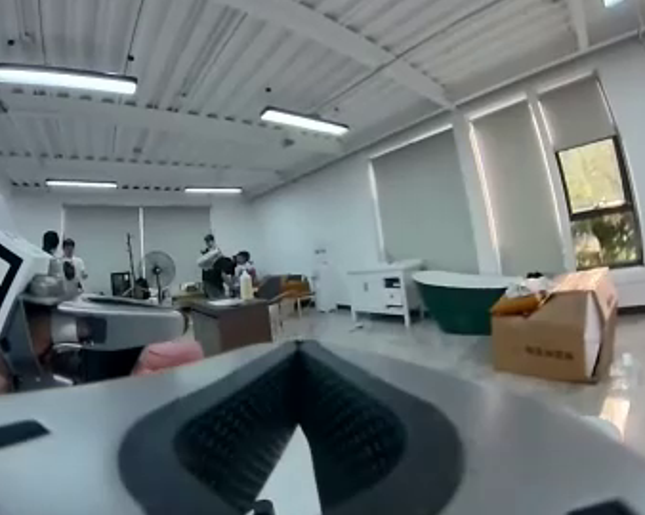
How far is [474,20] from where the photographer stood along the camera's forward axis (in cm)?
183.1

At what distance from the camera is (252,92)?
2.768 m

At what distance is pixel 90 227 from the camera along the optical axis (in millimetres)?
3989

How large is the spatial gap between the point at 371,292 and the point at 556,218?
2556 millimetres

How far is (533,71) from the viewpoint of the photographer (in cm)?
234.7

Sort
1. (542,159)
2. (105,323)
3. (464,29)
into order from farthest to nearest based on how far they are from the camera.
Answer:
(542,159) > (464,29) > (105,323)

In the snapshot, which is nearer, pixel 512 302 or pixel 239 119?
pixel 512 302

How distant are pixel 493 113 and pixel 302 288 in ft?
13.608

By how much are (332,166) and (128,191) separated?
364.8 cm

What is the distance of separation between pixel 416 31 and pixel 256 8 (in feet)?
4.843

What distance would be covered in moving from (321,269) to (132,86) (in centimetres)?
418.2

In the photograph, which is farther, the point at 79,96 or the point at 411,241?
the point at 411,241

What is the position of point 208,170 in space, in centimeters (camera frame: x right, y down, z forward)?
(-201.3, -149.1, 467.7)

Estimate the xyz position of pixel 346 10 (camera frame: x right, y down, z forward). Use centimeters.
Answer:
(21.5, -187.1, 170.1)

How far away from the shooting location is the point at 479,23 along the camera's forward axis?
6.185 ft

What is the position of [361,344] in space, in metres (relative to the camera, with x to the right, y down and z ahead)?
(0.454, 1.015, 3.375)

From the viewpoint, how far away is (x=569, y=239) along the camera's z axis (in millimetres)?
2688

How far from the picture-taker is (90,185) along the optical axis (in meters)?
3.851

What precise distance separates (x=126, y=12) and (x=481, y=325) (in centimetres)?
424.6

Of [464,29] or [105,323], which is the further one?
[464,29]

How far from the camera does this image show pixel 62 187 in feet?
12.162

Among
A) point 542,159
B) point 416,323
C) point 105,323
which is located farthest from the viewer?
point 416,323

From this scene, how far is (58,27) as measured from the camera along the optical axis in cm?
119.7
